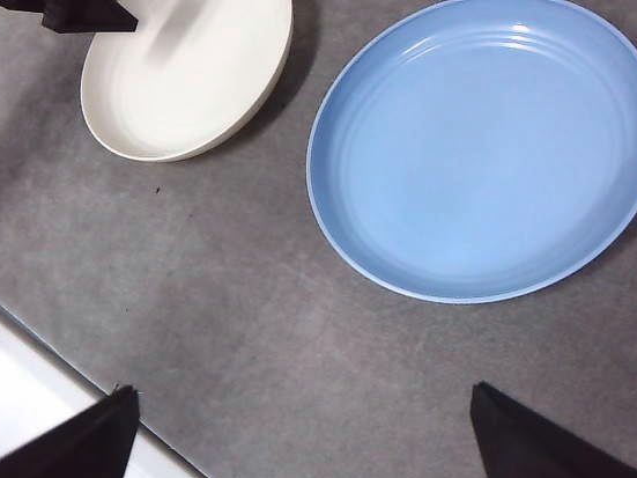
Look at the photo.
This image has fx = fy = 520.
[request] For alignment with the white plate located at (171,87), is a left correction of the hand required? Answer yes or no.
[reply] yes
[request] From the wrist camera view, how far is the blue plate located at (484,144) from the fingertips (mm)? Use a full sentence.
[reply] The gap from the gripper tips to the blue plate located at (484,144) is around 261 millimetres.
[request] Give the depth of the white plate located at (171,87) relative to the camera. Measure in mm. Use a full sentence.
[reply] From where the picture was taken, the white plate located at (171,87) is about 443 millimetres away.
[request] in the cam frame, jaws up or down toward the white plate located at (171,87)
Use a full sentence.
[reply] Judging by the wrist camera, the tool tip reaches alignment with the white plate located at (171,87) by moving up.
